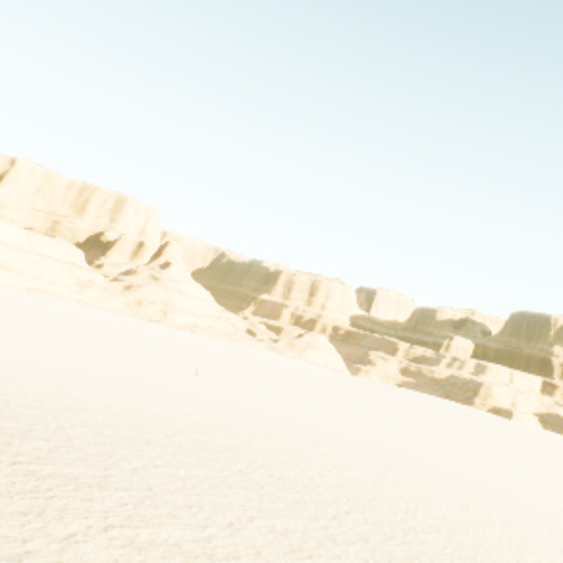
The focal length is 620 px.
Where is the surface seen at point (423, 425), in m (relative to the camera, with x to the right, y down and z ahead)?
(12.23, 11.64, 51.93)

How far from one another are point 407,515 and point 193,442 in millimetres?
7434

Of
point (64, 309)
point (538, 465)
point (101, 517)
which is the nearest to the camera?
point (101, 517)

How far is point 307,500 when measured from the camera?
60.6 feet

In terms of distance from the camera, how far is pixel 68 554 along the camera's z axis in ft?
37.7

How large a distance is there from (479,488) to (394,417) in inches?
962

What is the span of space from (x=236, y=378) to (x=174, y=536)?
35.7 metres

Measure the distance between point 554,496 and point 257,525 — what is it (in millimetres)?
22025

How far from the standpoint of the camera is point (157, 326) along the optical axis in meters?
86.1

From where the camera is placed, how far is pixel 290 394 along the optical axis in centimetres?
4810

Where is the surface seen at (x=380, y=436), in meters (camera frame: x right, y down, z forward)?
(6.17, 8.77, 36.95)

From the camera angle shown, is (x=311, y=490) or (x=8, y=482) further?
(x=311, y=490)

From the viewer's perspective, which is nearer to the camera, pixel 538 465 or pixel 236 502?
pixel 236 502

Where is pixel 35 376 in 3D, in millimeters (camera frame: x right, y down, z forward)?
(-9048, 3408, 27465)

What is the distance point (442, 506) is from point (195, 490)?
9648mm

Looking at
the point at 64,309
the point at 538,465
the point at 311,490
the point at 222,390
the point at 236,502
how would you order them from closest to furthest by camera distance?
the point at 236,502 → the point at 311,490 → the point at 222,390 → the point at 538,465 → the point at 64,309

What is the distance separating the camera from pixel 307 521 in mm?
16422

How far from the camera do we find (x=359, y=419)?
1707 inches

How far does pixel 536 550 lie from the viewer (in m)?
19.0

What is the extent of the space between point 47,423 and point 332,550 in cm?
958

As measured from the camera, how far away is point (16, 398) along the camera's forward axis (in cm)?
2255

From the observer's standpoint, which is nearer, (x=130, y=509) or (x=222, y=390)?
(x=130, y=509)

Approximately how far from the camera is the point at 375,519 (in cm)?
1813
